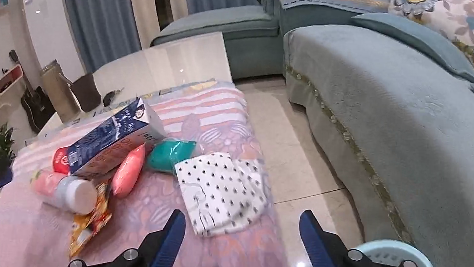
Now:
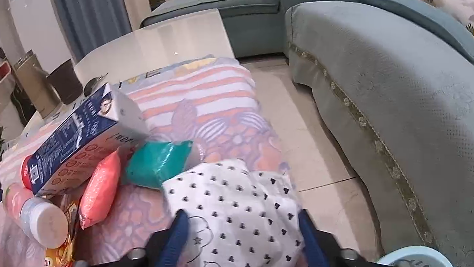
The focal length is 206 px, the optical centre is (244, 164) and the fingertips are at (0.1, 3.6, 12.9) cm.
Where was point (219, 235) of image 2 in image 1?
[210, 196]
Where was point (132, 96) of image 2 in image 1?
[153, 108]
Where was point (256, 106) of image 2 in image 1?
[245, 120]
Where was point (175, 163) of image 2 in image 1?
[184, 154]
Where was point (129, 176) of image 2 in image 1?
[150, 163]
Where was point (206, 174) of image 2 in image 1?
[203, 160]
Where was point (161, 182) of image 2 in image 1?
[173, 165]
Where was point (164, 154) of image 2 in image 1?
[176, 148]
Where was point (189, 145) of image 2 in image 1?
[193, 144]
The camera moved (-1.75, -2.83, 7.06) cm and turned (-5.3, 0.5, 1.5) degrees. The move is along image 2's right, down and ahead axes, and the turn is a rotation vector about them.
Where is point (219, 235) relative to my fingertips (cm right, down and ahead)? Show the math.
In image 1: (210, 196)
Lens distortion: small
Without the rotation = (210, 196) rotated by (5.3, -0.5, -1.5) degrees = (209, 178)
Shift in y = 178 − 235 = -57 px
Pixels from centre = 178 − 164 = 14 px
Depth = (focal length × move down − pixels from centre × move ahead) ÷ shift = (206 × (-2.83) − 14 × 7.06) ÷ (-57) = (-582.98 − 98.84) ÷ (-57) = -681.82 ÷ (-57) = 12.0 cm
Right of the camera ≈ -1.5 cm
Down from the camera ≈ 4.4 cm
Offset = (right, down, depth) − fingertips = (-1.5, 4.4, 12.0) − (0.1, 3.6, 12.9) = (-1.6, 0.8, -0.9) cm
Between the fingers? yes
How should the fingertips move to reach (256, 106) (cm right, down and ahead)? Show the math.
In image 1: (245, 120)
Lens distortion: too large to triangulate
Estimated depth ≈ 20.8 cm
Right of the camera ≈ 1.3 cm
Down from the camera ≈ -6.0 cm
Offset = (right, down, depth) − fingertips = (1.3, -6.0, 20.8) − (0.1, 3.6, 12.9) = (1.2, -9.6, 7.9) cm
Between the fingers? no
